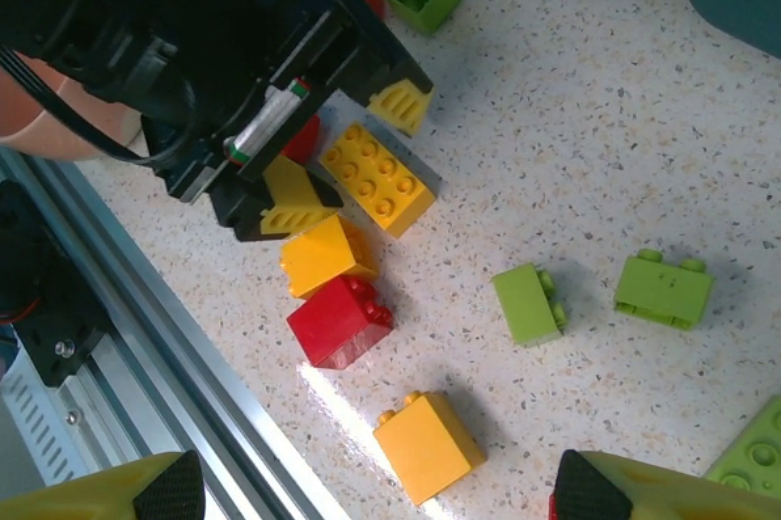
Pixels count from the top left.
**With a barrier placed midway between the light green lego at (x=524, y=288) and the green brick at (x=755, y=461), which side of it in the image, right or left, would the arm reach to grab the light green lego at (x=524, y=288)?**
left

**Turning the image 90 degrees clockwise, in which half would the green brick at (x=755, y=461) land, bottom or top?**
bottom

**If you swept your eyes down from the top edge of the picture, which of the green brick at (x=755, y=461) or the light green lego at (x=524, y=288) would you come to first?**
the light green lego

